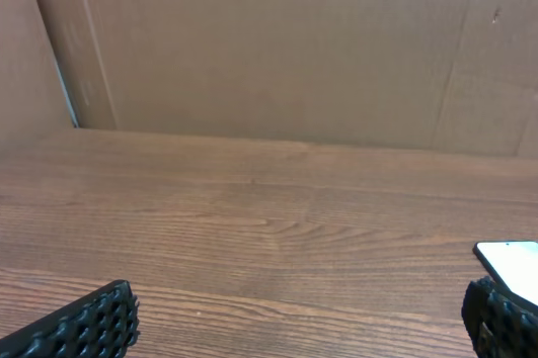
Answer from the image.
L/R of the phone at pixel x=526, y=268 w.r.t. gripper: right
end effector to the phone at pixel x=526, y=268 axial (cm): 18.7
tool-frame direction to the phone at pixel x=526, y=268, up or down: down
